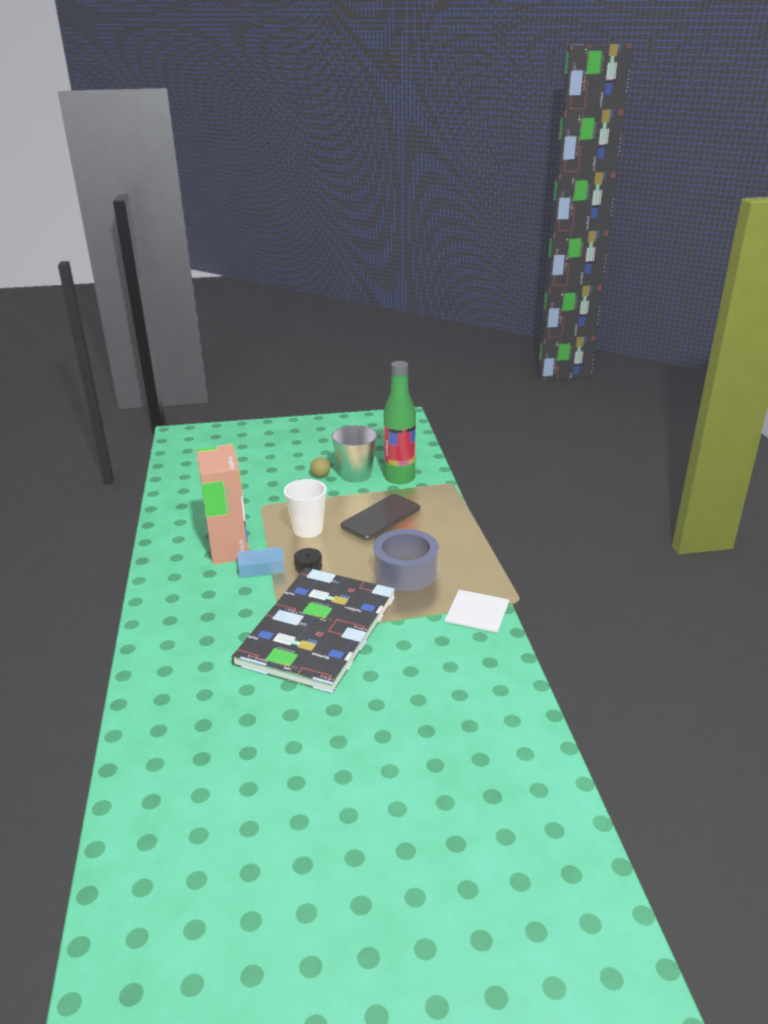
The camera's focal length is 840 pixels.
<question>Report the depth value at the tile seen at (477, 611). Report lengths in feet. Roughly is fine. Don't use digits.</question>
<answer>Four feet.</answer>
